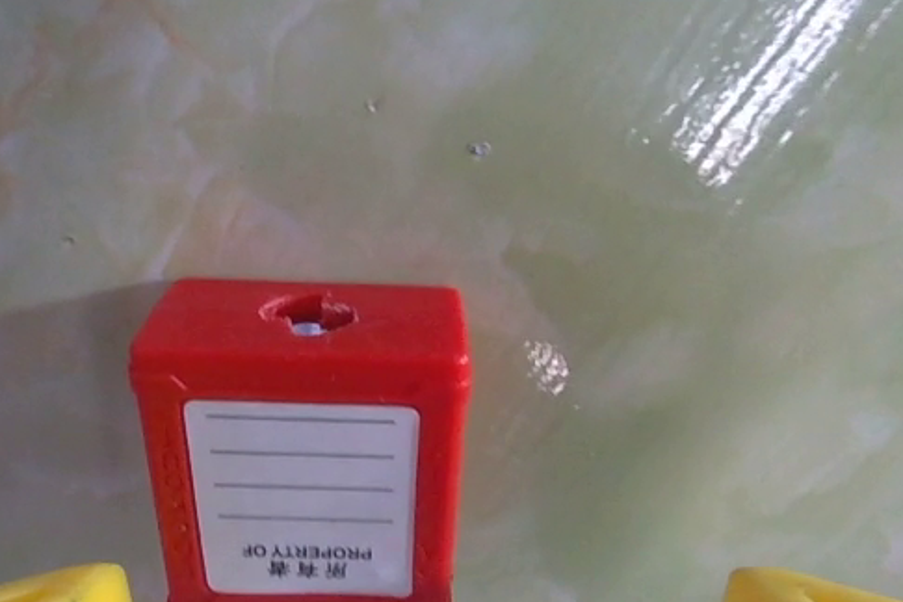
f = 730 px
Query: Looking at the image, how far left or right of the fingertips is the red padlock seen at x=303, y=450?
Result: Left by 1.4cm.
